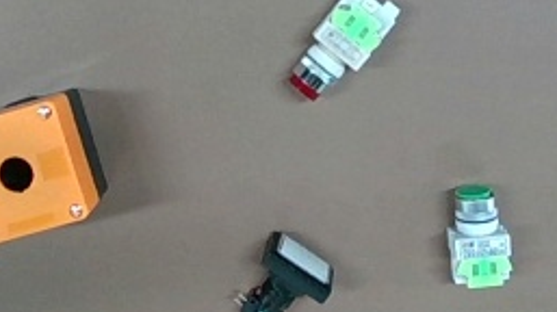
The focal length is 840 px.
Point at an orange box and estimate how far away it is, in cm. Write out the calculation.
Location: (24, 161)
Endpoints: (8, 107), (48, 229)
Size in the image = √((48 − 8)² + (229 − 107)²) = 128 px
Actual size ≈ 7.9 cm
Depth = focal length × actual size ÷ size in the image = 840 × 7.9 ÷ 128 = 51.8 cm
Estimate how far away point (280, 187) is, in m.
0.578
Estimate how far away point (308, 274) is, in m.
0.554
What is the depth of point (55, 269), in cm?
58.3
